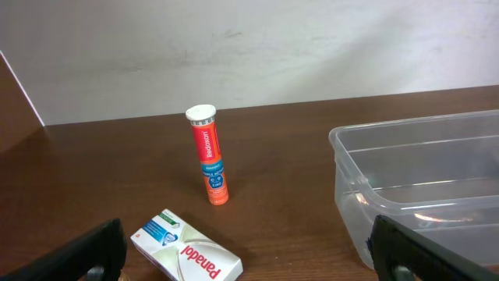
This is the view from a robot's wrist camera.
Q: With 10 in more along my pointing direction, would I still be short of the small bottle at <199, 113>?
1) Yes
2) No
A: 2) No
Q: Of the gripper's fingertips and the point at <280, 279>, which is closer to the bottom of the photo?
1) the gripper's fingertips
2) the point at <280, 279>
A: 2) the point at <280, 279>
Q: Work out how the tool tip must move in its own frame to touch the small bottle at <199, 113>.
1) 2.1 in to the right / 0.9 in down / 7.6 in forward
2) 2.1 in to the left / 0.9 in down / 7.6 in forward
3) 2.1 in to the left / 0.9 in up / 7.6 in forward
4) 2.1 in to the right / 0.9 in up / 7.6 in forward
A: 2) 2.1 in to the left / 0.9 in down / 7.6 in forward
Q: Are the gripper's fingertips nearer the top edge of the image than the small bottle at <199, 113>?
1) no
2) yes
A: 1) no
